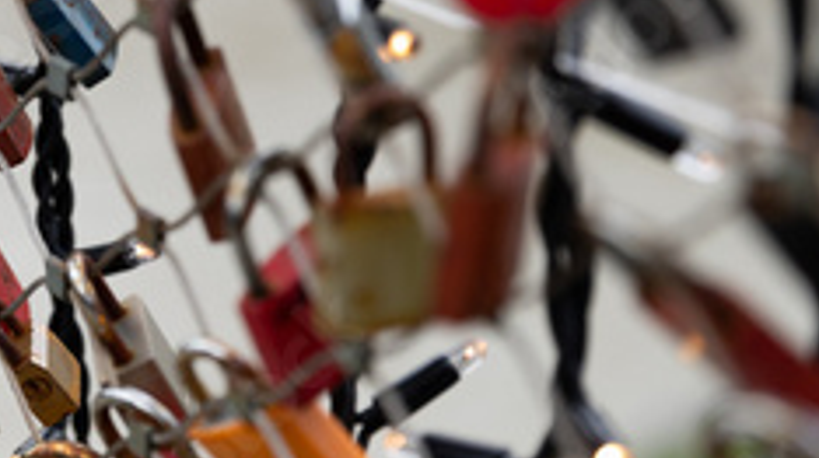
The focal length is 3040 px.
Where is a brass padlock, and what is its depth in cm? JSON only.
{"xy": [379, 225], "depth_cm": 68.3}
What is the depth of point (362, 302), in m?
0.688
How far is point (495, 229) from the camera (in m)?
0.663
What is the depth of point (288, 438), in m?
0.761
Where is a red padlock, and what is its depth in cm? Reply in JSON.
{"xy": [491, 197], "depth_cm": 66.0}
